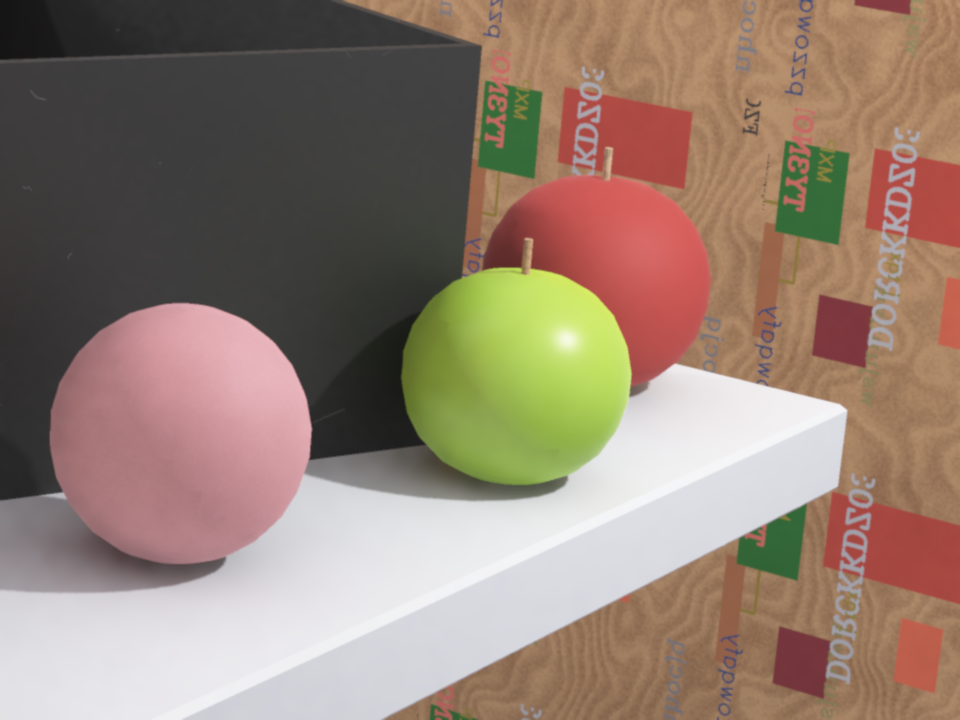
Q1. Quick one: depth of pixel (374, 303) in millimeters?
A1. Approx. 851 mm

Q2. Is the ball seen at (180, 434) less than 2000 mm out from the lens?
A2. Yes

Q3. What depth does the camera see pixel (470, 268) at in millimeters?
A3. Approx. 1446 mm

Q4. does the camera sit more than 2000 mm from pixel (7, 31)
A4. No

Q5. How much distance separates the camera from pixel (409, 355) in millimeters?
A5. Approx. 835 mm

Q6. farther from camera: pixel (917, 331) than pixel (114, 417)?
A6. Yes

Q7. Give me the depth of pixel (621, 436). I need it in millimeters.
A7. Approx. 901 mm

